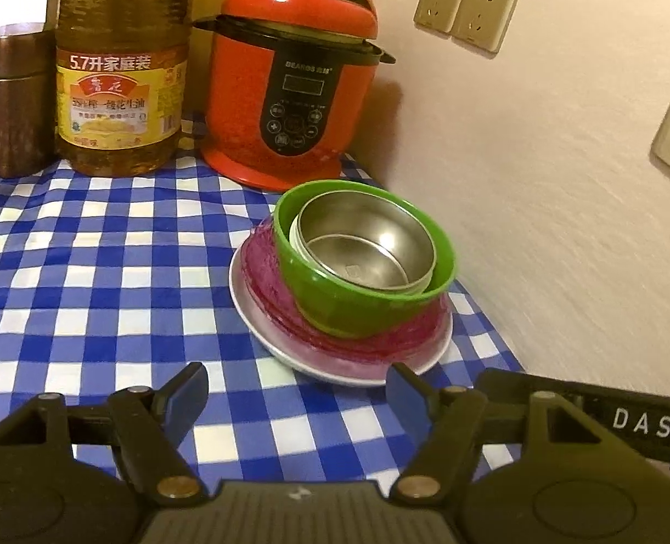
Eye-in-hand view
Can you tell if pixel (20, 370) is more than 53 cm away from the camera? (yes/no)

no

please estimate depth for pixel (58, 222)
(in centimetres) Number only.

36.2

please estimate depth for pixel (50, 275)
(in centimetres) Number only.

31.0

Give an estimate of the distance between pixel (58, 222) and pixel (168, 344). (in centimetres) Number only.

20.5

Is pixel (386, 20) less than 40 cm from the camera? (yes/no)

no

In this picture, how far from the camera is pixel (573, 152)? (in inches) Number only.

13.2

